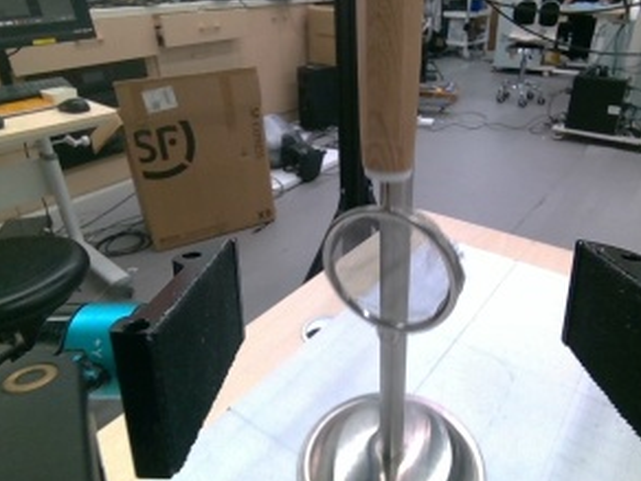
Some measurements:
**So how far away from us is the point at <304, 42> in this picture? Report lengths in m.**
~3.35 metres

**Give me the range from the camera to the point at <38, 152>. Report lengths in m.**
~1.70 metres

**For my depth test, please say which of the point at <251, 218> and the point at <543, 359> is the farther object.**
the point at <251, 218>

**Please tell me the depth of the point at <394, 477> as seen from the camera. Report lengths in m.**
~0.36 metres

